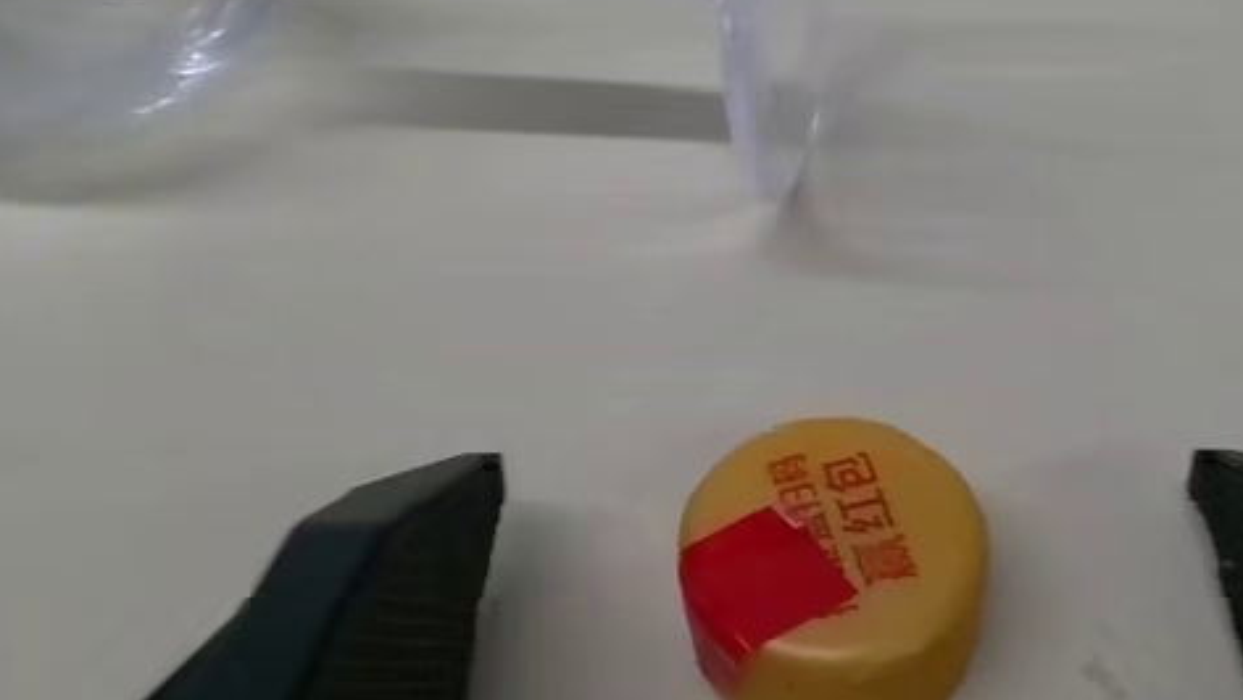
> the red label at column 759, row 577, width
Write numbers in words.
thirteen millimetres
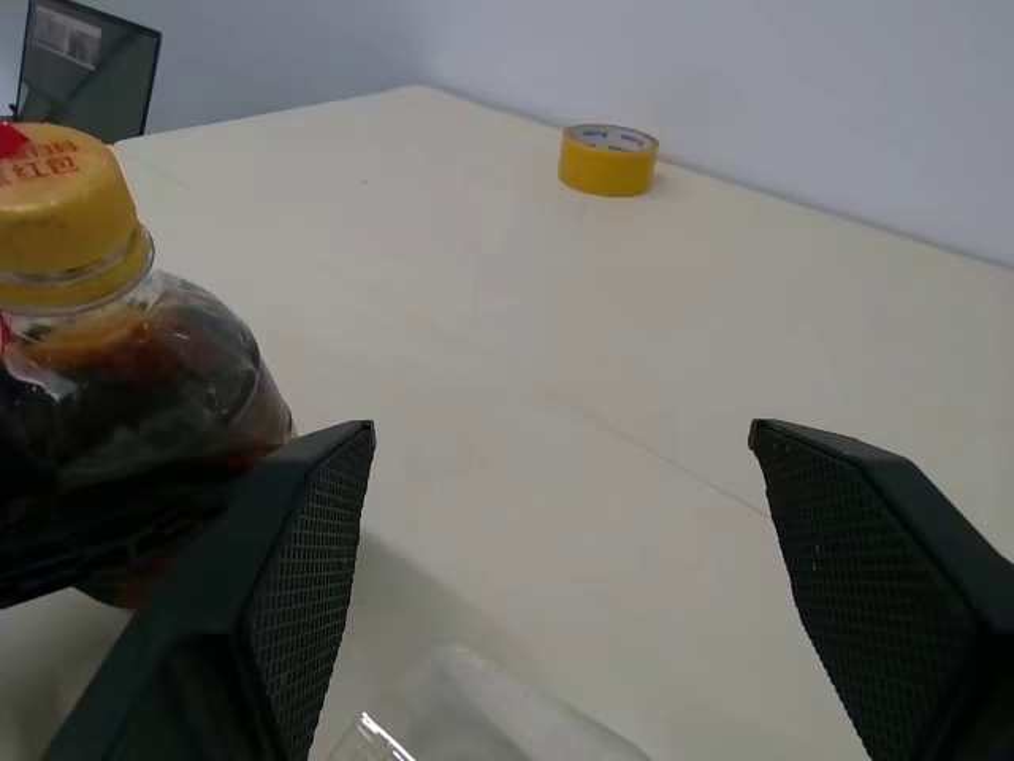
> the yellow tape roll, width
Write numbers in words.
seventy-eight millimetres
